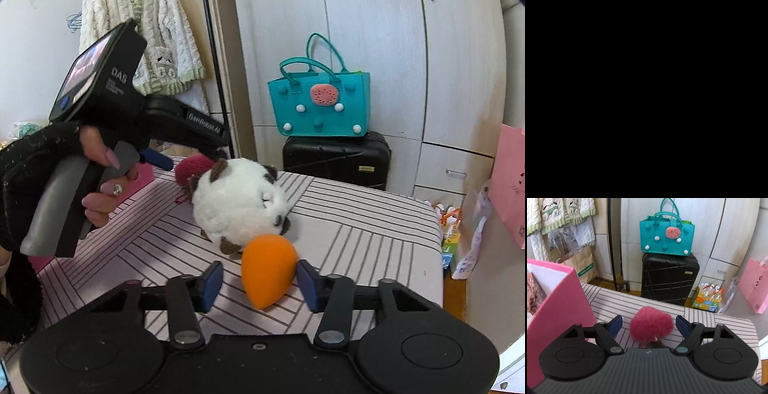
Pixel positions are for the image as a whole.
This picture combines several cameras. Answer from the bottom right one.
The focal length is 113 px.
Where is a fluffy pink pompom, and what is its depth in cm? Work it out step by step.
Pixel: (651, 323)
Endpoints: (631, 319), (669, 334)
Apparent span = √((669 − 631)² + (334 − 319)²) = 41 px
True span ≈ 5.9 cm
Distance = focal length × true span / apparent span = 113 × 5.9 / 41 = 16.3 cm
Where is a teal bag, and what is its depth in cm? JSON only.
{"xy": [666, 238], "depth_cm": 56.4}
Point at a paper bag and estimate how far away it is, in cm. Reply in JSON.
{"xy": [579, 264], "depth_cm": 78.5}
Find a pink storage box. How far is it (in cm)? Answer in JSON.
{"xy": [558, 300], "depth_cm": 8.4}
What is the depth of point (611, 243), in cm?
58.4
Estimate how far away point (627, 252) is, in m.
0.849
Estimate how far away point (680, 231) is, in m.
0.511
